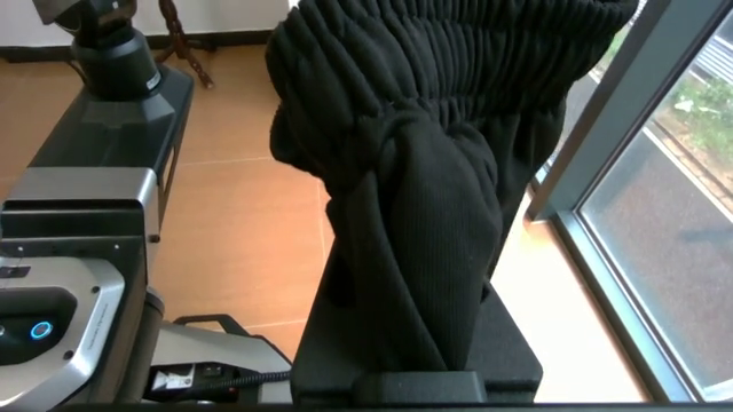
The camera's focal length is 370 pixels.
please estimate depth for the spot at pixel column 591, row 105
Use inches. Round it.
47 in
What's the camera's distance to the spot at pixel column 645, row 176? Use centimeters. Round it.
113 cm
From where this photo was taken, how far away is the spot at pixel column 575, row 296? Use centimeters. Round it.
133 cm
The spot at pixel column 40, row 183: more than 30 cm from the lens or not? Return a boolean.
True
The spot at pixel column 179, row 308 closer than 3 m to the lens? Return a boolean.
True
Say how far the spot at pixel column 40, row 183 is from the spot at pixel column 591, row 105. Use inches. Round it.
55 in
